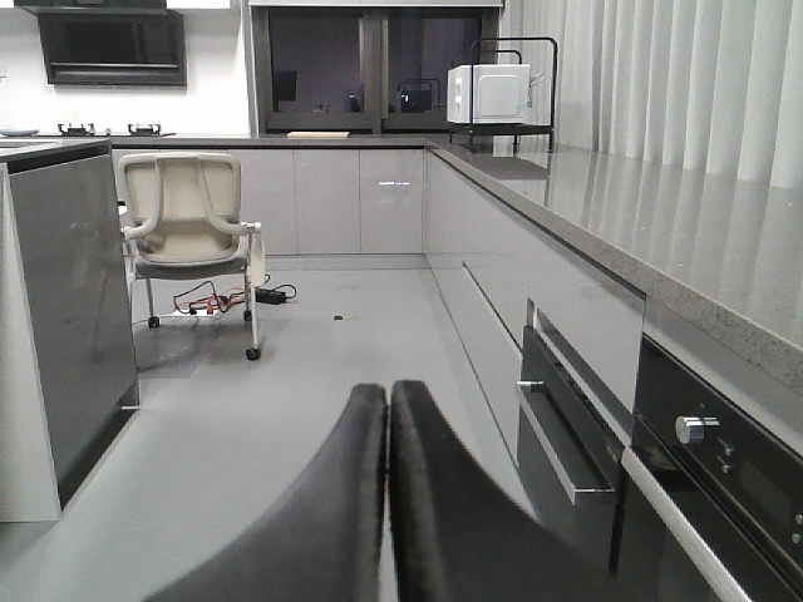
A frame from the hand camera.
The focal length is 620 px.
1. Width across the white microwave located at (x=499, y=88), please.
0.8 feet
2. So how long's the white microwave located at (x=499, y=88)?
1.2 feet
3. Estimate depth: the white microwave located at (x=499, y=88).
8.9 feet
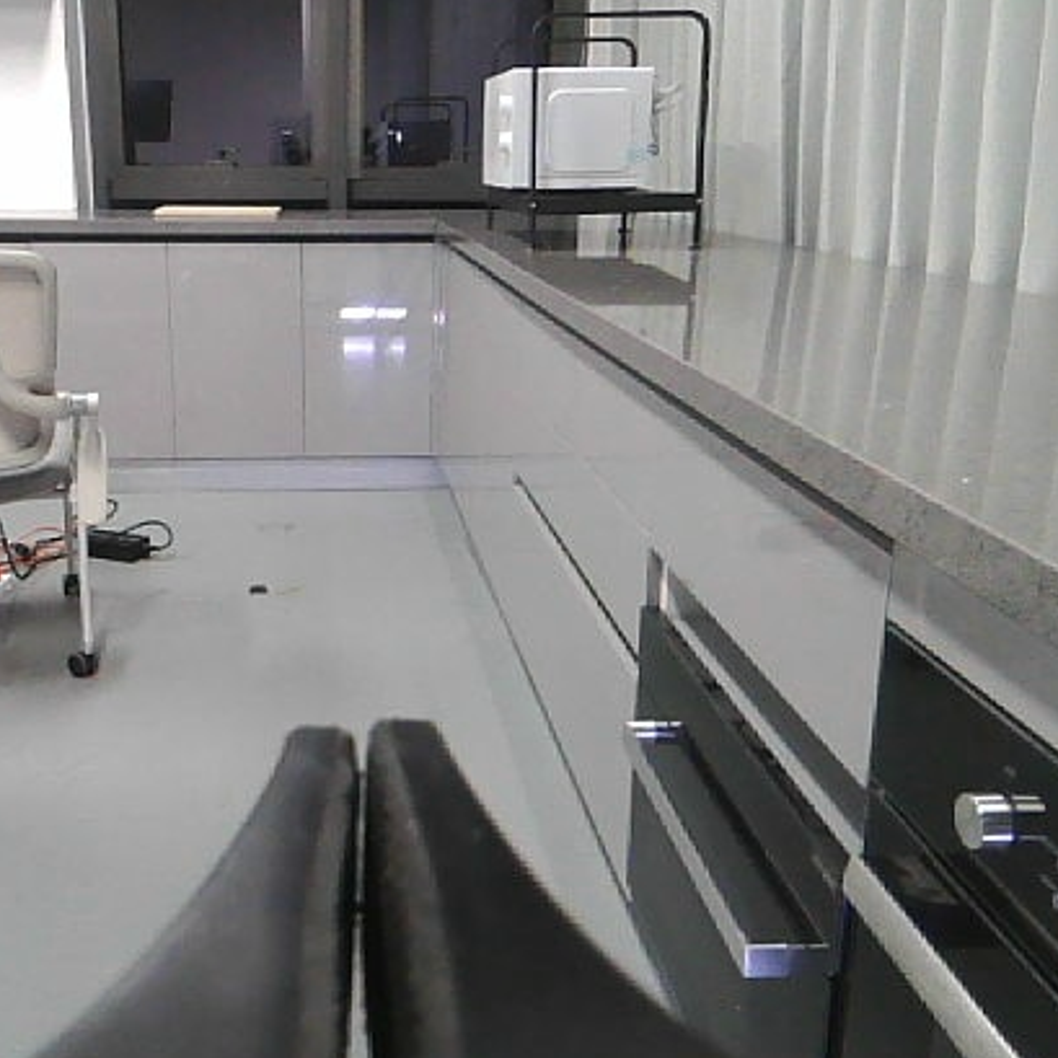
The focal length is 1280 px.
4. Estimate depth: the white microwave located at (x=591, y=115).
8.8 feet
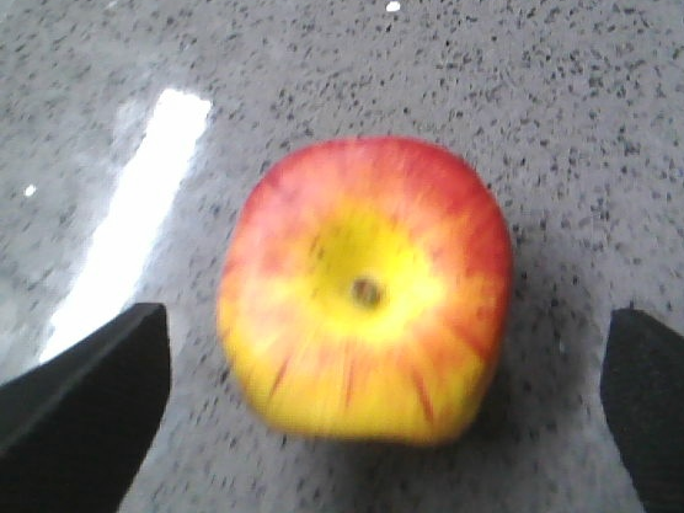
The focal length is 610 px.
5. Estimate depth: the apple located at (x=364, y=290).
0.4 feet
